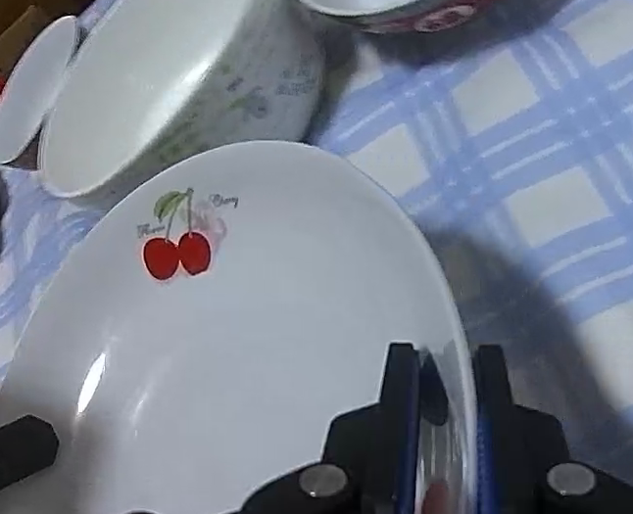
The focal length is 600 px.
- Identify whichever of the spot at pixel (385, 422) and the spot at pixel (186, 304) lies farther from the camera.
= spot at pixel (186, 304)
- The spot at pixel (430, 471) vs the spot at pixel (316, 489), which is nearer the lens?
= spot at pixel (316, 489)
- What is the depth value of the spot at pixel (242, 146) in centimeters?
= 18.0
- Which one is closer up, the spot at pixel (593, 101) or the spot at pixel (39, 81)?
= spot at pixel (593, 101)
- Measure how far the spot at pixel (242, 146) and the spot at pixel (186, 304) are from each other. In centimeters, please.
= 6.0
